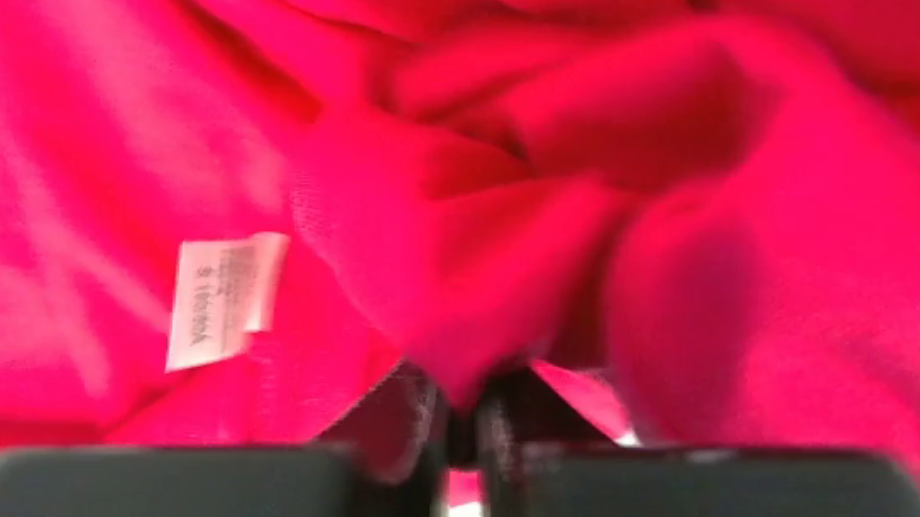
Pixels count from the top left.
Would you need to add to the crimson cloth at pixel (643, 103)'s x-coordinate to reach the centre's x? Answer: no
Splitting the photo down the middle, which half would be wrong to throw away if the part of the crimson cloth at pixel (643, 103) is needed, left or right? Answer: right
